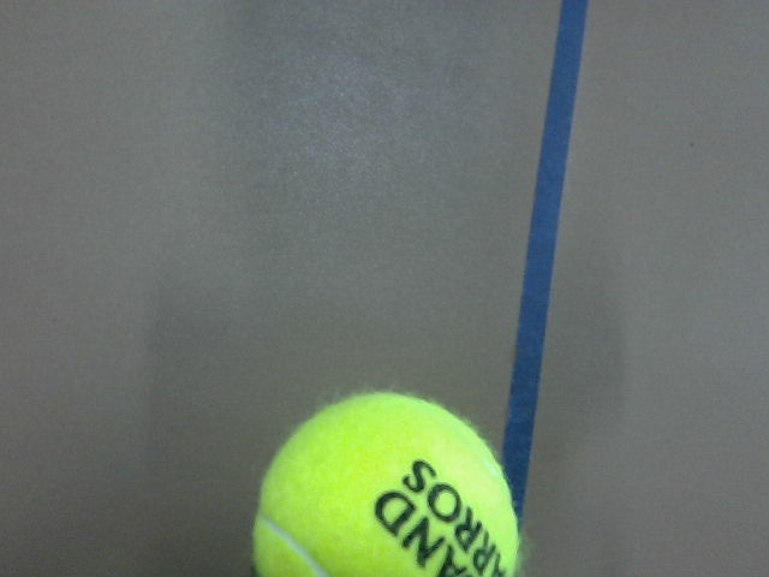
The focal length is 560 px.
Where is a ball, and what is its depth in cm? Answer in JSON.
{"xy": [386, 486], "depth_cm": 12.7}
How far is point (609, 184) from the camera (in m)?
0.202
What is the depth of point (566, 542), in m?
0.191
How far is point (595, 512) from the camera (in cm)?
19.3
